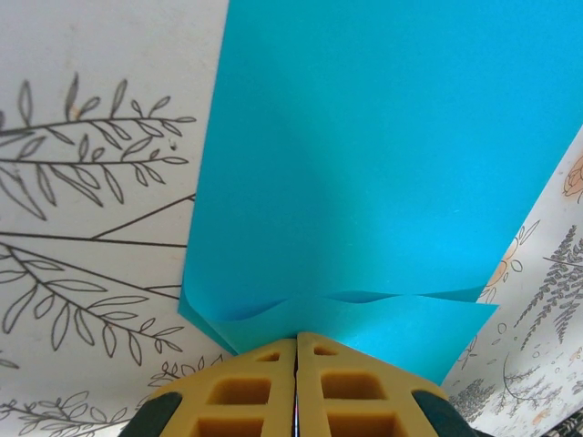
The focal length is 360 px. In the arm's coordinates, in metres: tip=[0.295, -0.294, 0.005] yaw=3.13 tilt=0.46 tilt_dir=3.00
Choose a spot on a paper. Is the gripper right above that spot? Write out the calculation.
Paper: pixel (392, 137)
Spot straight below the gripper: (294, 350)
Gap right in the image ~ 0.022 m
Gap up in the image ~ 0.054 m
Image right, in the arm's axes = (cos(yaw), sin(yaw)) = (cos(3.13), sin(3.13)) = (-1.000, 0.012)
Image up, in the arm's axes = (-sin(yaw), cos(yaw)) = (-0.012, -1.000)
Move = gap right * image right + gap up * image up = 0.022 * (-1.000, 0.012) + 0.054 * (-0.012, -1.000) = (-0.023, -0.054) m
Goal = tip + move = (0.295, -0.294) + (-0.023, -0.054) = (0.272, -0.348) m
Length of the move = sqrt((-0.023)**2 + (-0.054)**2) = 0.059 m
Lined up (within 0.02 m)? 0.059 >= 0.02, so no
